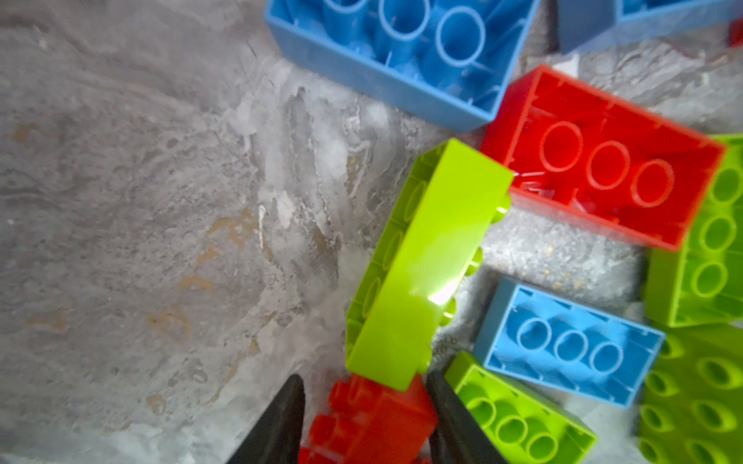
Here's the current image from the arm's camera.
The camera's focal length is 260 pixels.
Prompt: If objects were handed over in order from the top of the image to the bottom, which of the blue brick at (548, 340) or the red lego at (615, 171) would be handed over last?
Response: the blue brick

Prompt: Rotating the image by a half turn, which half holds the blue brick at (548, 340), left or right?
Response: left

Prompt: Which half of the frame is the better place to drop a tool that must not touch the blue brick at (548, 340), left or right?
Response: left

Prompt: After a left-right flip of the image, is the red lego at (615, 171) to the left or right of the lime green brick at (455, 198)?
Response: left

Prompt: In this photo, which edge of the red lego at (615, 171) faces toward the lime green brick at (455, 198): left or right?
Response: left

